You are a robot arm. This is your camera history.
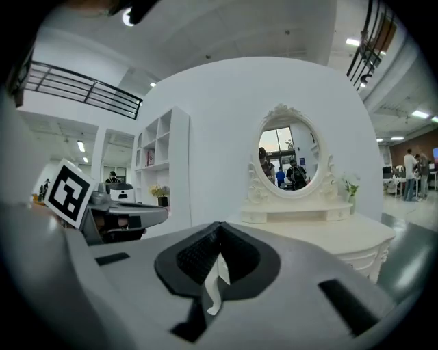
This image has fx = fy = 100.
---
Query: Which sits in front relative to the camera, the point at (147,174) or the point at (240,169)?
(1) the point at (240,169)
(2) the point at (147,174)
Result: 1
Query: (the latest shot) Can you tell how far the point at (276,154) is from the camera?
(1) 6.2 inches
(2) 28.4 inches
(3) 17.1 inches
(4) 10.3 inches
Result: 2
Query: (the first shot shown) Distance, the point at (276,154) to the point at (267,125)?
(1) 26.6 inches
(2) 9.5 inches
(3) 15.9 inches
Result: 2
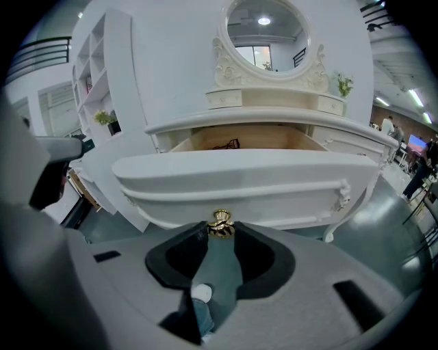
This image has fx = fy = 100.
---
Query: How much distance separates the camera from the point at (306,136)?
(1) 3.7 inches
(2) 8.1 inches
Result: 2
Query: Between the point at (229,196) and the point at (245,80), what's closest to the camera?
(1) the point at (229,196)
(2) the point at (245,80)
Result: 1
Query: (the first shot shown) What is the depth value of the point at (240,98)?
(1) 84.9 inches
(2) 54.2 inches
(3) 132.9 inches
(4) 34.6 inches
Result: 4
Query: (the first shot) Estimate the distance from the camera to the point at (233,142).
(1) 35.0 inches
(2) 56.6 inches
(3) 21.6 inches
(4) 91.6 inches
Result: 1
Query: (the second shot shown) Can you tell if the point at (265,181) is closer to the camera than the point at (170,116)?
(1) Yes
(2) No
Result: 1
